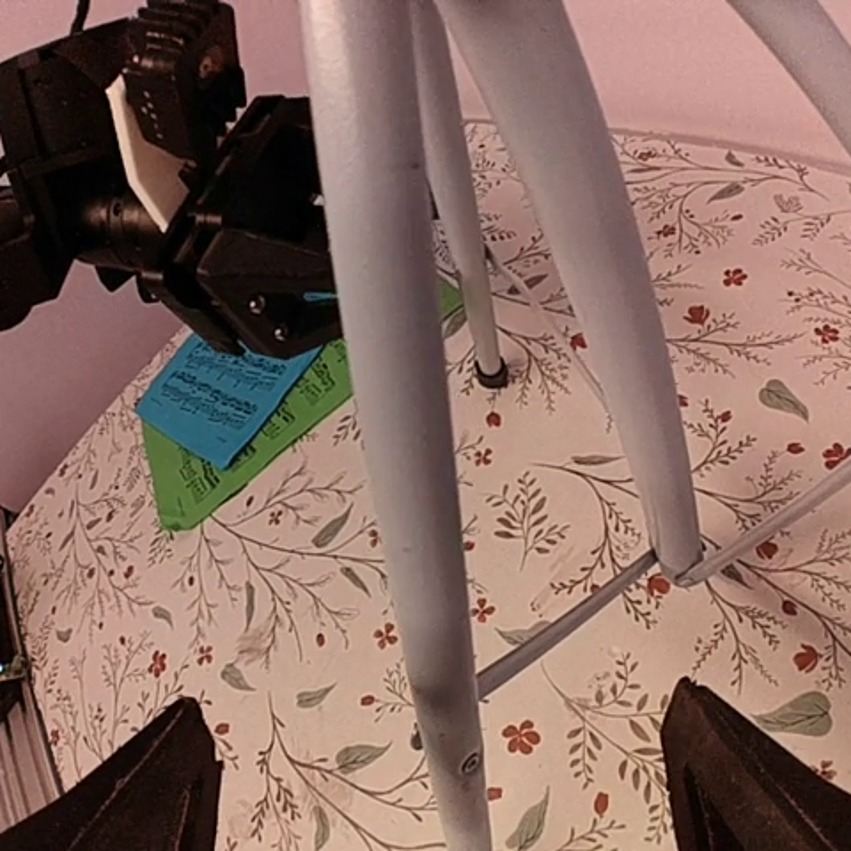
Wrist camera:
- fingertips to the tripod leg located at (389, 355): 6 cm
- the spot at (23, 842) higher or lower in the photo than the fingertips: lower
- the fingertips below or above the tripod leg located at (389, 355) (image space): below
